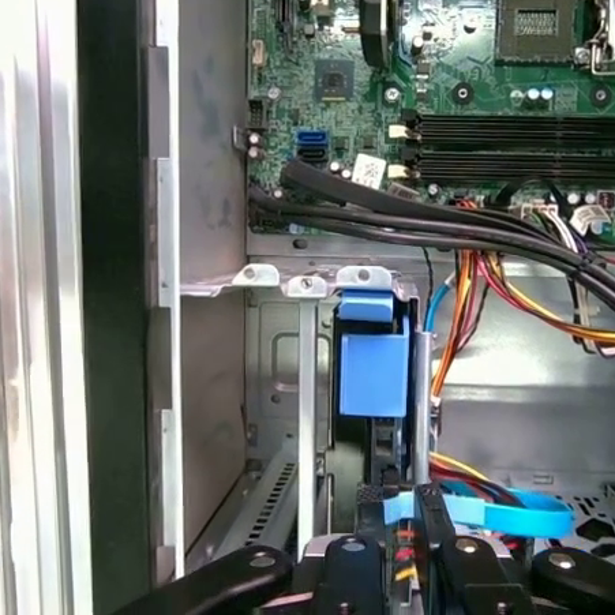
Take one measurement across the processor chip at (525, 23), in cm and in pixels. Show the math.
Real size ≈ 4.1 cm
Edges: (497, 22), (573, 25)
Size in the image = √((573 - 497)² + (25 - 22)²) = 76 px
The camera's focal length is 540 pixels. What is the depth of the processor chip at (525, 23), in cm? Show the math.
Distance = focal length · real size / size in the image = 540 · 4.1 / 76 = 29.1 cm
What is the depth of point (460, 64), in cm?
29.7
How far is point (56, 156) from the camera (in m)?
0.333
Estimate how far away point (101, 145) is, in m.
0.153
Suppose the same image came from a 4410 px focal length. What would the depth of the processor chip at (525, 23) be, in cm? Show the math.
Distance = focal length · real size / size in the image = 4410 · 4.1 / 76 = 237.9 cm
